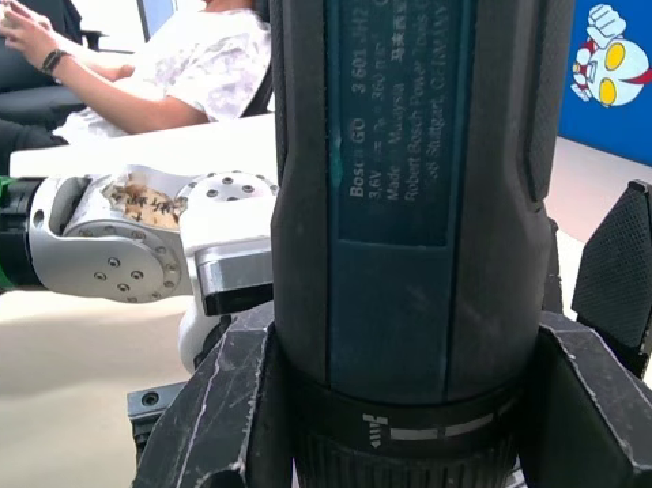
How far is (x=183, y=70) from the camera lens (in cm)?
125.6

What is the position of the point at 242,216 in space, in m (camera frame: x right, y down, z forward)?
(-0.032, -0.010, 0.211)

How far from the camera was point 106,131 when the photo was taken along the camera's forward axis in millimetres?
1229

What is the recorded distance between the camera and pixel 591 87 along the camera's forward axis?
1.820 ft

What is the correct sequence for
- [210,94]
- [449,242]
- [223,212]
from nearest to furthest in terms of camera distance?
1. [449,242]
2. [223,212]
3. [210,94]

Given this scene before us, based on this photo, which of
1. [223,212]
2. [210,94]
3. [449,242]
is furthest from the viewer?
[210,94]

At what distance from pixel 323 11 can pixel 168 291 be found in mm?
220

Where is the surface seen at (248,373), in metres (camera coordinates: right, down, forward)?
(-0.010, 0.016, 0.068)

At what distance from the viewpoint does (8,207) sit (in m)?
0.253

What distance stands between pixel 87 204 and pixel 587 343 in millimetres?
234

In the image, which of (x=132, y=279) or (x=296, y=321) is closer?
(x=296, y=321)

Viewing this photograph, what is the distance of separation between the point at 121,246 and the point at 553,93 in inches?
8.52

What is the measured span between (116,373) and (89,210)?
3.49 inches

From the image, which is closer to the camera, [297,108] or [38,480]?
[297,108]

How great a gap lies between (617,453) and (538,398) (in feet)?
0.062

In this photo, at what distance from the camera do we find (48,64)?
1.143 m

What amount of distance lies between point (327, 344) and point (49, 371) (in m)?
0.264

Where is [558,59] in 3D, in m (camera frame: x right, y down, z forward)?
(0.027, -0.021, 0.060)

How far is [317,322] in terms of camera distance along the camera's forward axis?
0.221 ft

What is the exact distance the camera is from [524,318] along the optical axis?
0.067 metres

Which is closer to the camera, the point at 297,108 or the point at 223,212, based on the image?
the point at 297,108

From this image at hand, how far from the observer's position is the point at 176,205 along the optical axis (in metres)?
0.251

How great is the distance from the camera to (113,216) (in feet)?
0.793
